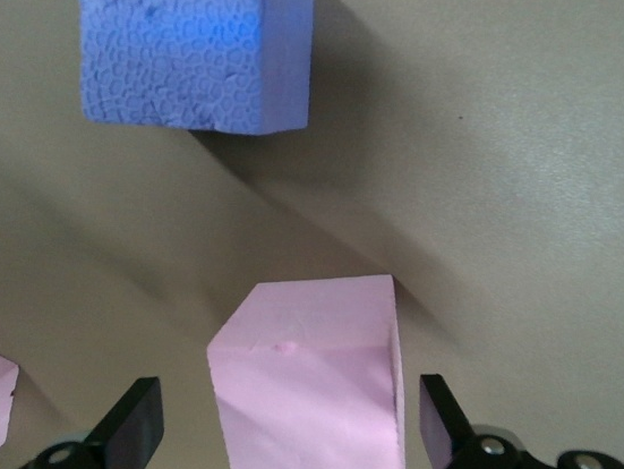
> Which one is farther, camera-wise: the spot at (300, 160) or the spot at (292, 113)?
spot at (300, 160)
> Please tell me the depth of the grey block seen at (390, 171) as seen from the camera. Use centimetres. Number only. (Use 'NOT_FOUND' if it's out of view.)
NOT_FOUND
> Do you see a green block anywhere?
No.
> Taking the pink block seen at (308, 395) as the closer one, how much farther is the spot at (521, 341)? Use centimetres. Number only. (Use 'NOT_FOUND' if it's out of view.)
4.6
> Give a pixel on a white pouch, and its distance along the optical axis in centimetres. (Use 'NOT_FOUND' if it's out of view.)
NOT_FOUND
